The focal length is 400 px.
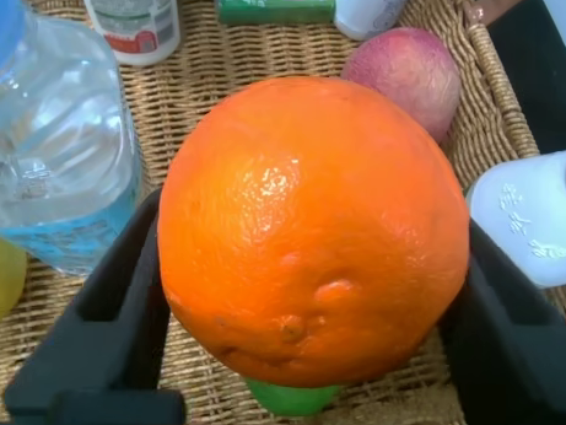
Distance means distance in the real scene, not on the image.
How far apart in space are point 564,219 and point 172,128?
0.211 metres

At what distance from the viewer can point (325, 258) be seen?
0.070m

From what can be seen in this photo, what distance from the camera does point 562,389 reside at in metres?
0.068

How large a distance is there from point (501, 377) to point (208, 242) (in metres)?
0.062

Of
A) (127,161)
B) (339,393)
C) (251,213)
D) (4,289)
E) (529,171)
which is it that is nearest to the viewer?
(251,213)

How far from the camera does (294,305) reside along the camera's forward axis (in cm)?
7.1

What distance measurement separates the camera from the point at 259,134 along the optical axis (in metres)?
0.074

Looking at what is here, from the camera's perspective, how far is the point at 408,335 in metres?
0.079

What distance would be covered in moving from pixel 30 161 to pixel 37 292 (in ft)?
0.460

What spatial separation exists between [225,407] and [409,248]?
0.174 m

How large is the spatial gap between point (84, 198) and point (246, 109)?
0.063m

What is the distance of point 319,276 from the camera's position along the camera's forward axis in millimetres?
71

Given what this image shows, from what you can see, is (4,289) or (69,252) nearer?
(69,252)

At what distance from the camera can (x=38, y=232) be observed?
0.400 ft

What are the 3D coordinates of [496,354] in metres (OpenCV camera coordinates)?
(0.042, 0.028, 0.078)

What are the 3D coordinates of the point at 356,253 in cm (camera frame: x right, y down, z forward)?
(1.3, 0.7, 7.0)

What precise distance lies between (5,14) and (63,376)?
0.072m

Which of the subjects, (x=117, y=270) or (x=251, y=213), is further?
(x=117, y=270)

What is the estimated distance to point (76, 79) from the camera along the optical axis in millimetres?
103

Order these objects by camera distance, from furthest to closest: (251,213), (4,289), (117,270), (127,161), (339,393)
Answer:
1. (339,393)
2. (4,289)
3. (127,161)
4. (117,270)
5. (251,213)

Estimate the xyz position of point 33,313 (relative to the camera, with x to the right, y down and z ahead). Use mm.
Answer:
(-133, 54, 205)

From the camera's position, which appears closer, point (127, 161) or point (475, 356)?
point (475, 356)

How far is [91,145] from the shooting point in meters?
0.108
